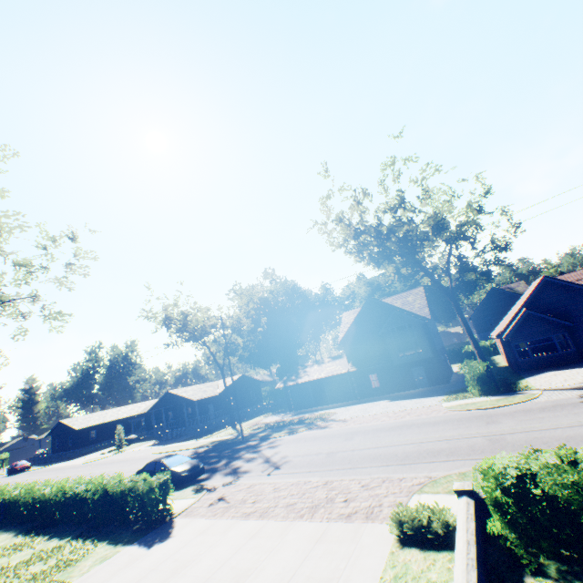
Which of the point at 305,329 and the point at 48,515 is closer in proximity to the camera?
the point at 48,515

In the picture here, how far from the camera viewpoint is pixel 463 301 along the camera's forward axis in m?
72.3

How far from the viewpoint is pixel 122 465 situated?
29594 mm

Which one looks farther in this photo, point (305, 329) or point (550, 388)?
point (305, 329)

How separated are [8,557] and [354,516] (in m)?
15.8

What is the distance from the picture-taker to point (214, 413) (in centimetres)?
4612

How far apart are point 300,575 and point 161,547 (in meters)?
6.15

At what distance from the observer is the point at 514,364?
27.8 meters

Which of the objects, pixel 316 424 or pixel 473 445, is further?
pixel 316 424

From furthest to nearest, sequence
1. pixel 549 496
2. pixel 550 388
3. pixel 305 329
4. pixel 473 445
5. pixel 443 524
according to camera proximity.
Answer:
1. pixel 305 329
2. pixel 550 388
3. pixel 473 445
4. pixel 443 524
5. pixel 549 496

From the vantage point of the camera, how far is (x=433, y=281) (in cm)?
2447

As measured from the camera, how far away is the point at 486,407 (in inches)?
691

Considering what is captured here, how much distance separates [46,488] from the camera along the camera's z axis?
17750 millimetres

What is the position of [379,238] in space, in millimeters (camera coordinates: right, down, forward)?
(6950, -4213, 23047)

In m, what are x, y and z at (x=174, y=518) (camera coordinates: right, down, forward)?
(-5.11, 9.92, 12.73)

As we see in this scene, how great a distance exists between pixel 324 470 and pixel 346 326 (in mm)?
25779

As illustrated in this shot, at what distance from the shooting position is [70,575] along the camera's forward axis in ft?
33.1

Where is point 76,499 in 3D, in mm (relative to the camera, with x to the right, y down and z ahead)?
(-11346, 10962, 15352)

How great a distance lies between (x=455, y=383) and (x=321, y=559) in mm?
26422

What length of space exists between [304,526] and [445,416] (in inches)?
494

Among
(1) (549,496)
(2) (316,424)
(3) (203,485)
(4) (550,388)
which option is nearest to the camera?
(1) (549,496)

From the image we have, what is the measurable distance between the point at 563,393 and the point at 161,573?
2134 centimetres

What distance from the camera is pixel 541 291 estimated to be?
27328 millimetres
